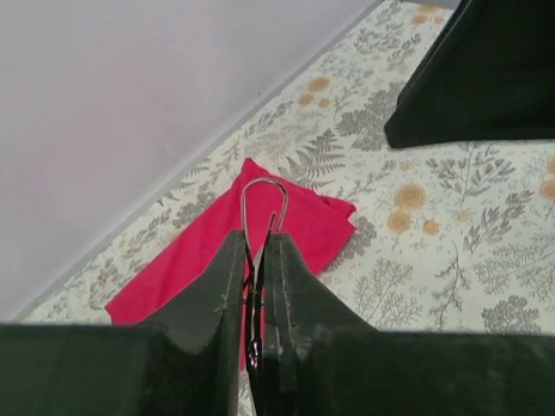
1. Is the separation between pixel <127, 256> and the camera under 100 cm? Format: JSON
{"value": true}
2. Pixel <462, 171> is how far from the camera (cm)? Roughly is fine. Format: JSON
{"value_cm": 60}
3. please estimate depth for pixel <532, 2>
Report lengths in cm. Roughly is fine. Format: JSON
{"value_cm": 15}
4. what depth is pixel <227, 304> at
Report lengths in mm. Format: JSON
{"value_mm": 88}
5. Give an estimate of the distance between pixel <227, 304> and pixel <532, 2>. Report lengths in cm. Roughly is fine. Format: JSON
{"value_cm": 14}
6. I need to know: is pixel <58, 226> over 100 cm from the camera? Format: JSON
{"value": false}
